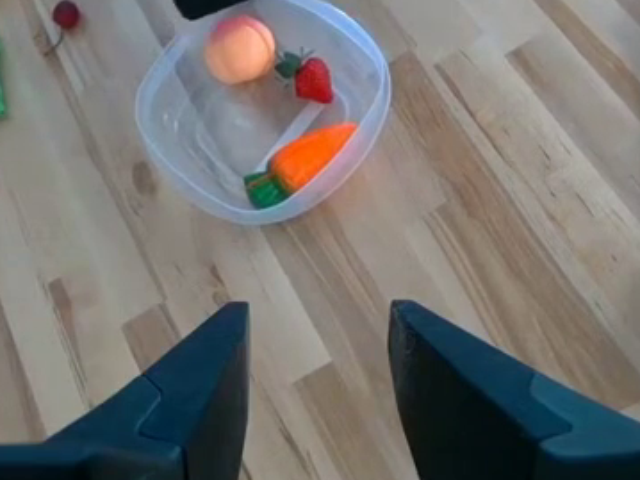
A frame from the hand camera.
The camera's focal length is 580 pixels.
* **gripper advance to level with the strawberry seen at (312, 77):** 36 centimetres
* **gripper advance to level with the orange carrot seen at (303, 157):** 31 centimetres
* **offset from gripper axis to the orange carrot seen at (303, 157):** right by 1 centimetre / down by 4 centimetres
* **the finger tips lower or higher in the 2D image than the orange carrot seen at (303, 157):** lower
